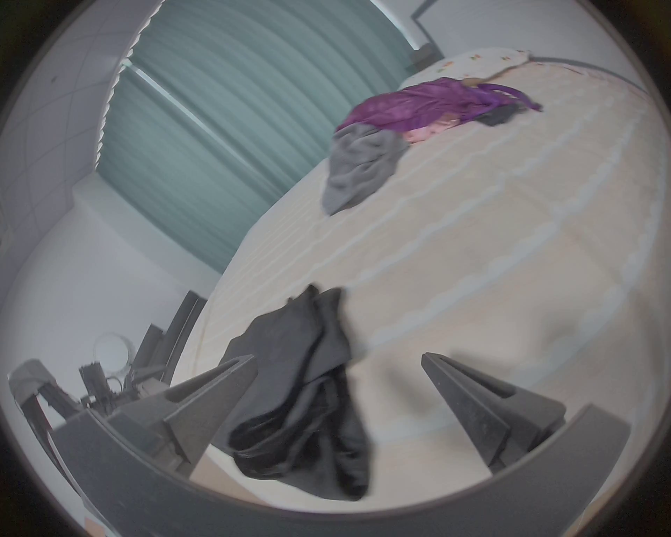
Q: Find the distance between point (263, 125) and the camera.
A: 116.8 cm
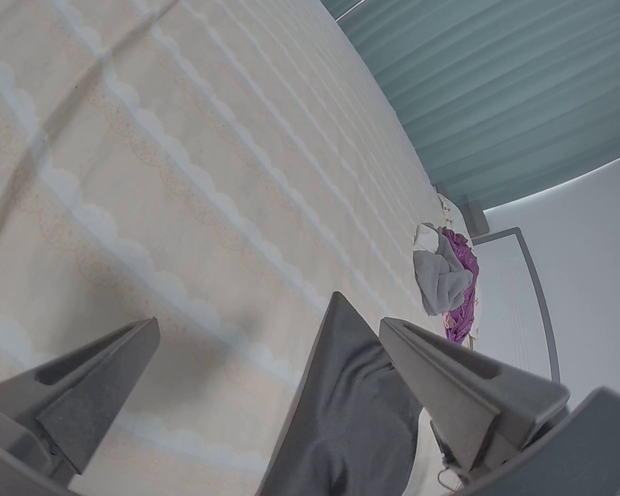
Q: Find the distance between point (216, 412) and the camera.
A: 13.8 cm
